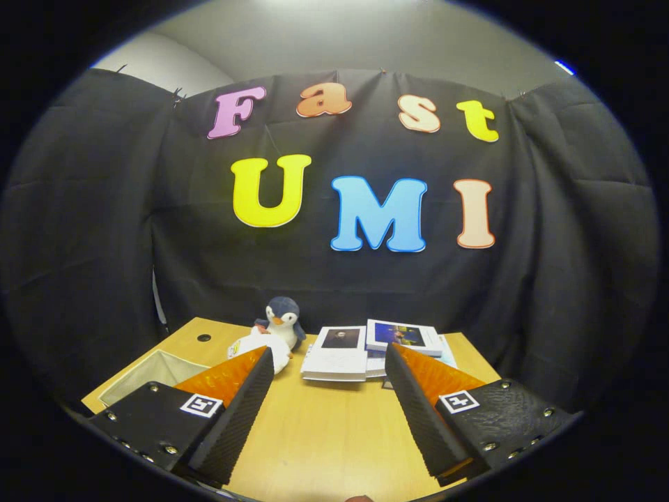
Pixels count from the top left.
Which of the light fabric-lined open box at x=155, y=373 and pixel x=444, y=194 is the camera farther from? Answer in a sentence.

Pixel x=444, y=194 is further.

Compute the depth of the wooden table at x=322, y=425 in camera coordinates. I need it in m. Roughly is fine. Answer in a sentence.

I'd say 0.37 m.

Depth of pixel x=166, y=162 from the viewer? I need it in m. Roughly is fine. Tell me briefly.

0.84 m, roughly.

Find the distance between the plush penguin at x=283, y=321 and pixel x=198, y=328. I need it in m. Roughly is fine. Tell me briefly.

Somewhere around 0.48 m.

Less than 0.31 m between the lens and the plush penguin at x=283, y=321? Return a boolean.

false

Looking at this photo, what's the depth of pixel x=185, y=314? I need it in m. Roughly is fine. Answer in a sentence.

The depth is 0.95 m.

